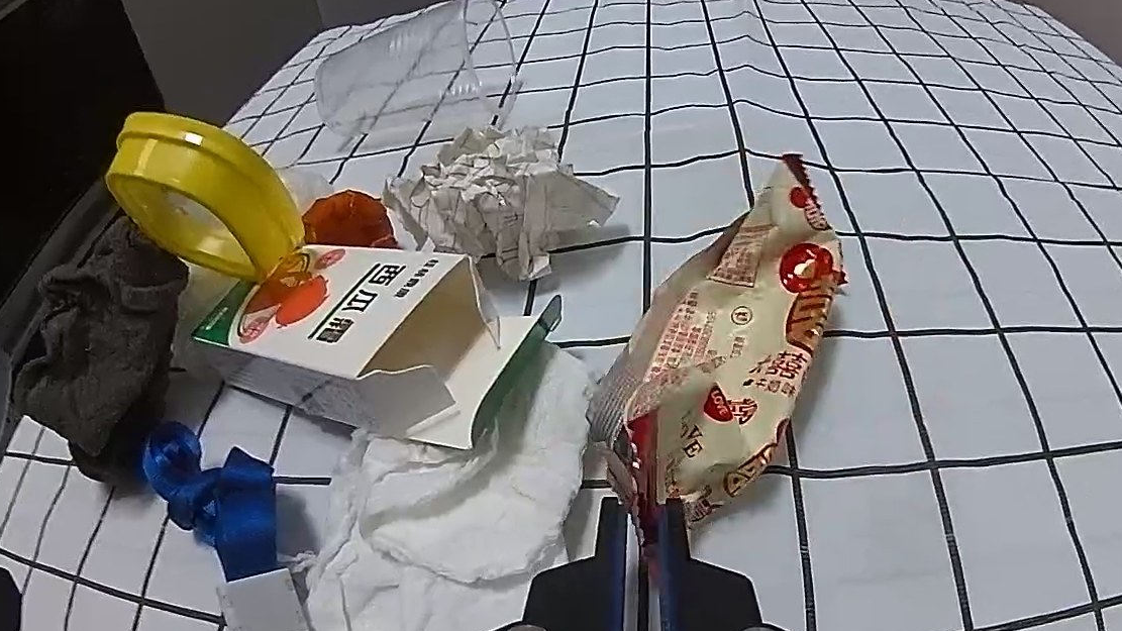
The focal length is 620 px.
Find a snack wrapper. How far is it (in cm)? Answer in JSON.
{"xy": [692, 407], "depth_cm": 13.8}
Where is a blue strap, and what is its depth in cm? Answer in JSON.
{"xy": [226, 503], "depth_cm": 13.3}
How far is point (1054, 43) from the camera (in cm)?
35.1
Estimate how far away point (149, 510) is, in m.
0.158
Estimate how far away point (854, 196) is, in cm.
22.5
